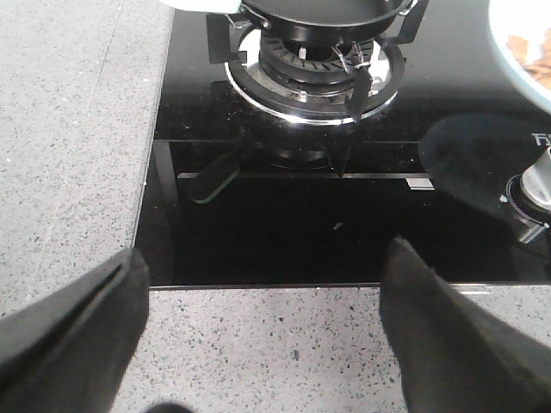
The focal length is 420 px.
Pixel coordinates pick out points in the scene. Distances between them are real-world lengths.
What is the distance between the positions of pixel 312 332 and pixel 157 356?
3.76 inches

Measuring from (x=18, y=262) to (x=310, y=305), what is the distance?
0.645 feet

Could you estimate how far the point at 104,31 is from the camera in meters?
0.451

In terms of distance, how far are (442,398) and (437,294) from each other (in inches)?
0.78

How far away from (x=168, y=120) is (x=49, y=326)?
1.047 feet

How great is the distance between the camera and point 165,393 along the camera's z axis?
242 millimetres

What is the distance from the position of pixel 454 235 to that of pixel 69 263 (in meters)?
0.274

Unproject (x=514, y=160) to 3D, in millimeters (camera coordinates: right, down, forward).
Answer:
(206, -23, 368)

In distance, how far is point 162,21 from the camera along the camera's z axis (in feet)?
1.547

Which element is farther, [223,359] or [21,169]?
[21,169]

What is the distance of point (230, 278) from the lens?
0.936ft

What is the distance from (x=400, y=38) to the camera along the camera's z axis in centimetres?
44.2

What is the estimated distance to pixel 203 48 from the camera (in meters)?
0.442

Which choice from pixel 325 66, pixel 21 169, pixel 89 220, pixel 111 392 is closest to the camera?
pixel 111 392

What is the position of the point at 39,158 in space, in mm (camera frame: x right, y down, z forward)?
(-189, -23, 340)

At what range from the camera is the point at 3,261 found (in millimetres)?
284

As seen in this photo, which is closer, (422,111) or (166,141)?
(166,141)

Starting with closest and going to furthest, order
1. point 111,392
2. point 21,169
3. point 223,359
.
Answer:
point 111,392 < point 223,359 < point 21,169

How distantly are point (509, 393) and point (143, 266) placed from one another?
80 mm

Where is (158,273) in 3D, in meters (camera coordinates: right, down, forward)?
(-0.079, 0.058, 0.285)

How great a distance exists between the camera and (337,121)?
0.381 metres

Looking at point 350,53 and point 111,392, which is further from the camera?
point 350,53

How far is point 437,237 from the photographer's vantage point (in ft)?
1.033
